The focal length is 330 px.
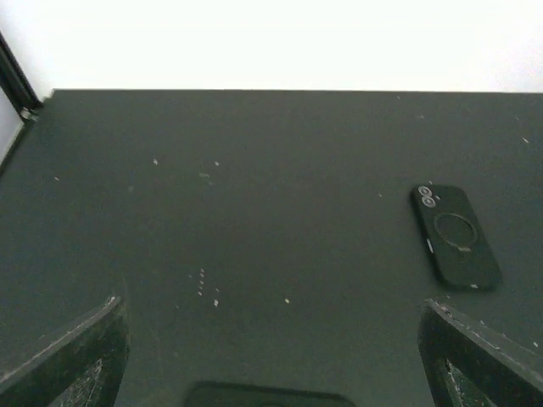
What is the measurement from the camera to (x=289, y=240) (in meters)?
0.401

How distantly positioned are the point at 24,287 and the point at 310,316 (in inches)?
11.74

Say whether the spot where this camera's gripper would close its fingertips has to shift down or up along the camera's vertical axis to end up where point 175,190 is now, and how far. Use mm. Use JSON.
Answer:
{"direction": "up", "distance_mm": 54}

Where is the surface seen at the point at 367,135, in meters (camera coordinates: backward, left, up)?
(-0.535, -0.153, 0.114)

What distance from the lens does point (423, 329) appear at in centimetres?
9.2

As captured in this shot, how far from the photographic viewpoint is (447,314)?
83 millimetres

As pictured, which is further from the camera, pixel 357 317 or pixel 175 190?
pixel 175 190

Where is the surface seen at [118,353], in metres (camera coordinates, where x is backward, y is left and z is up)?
(-0.088, 0.041, -0.039)

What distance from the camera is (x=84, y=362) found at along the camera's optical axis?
73 mm

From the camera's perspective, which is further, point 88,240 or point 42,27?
point 42,27

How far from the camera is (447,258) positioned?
389mm

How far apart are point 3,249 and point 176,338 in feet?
0.742

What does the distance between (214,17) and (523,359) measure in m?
0.551

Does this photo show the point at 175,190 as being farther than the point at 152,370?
Yes

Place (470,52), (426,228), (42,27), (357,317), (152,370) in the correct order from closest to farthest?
1. (152,370)
2. (357,317)
3. (426,228)
4. (42,27)
5. (470,52)

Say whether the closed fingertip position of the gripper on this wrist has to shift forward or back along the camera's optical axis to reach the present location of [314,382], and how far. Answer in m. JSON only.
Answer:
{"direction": "forward", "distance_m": 0.209}

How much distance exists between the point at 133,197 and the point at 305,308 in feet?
0.834

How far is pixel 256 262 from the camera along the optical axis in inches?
14.91

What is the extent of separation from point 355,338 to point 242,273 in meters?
0.135

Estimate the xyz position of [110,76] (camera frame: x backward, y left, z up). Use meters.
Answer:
(-0.551, 0.271, 0.216)

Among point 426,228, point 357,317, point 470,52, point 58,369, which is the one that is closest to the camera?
point 58,369

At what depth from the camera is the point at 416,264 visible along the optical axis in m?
0.391

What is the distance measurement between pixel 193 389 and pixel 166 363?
0.115 feet

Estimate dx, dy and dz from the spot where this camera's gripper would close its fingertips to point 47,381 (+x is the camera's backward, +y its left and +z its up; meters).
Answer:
(0.034, 0.043, 0.000)

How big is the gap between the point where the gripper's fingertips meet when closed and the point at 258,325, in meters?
0.255

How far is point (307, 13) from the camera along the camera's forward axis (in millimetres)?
503

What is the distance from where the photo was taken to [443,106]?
0.602 meters
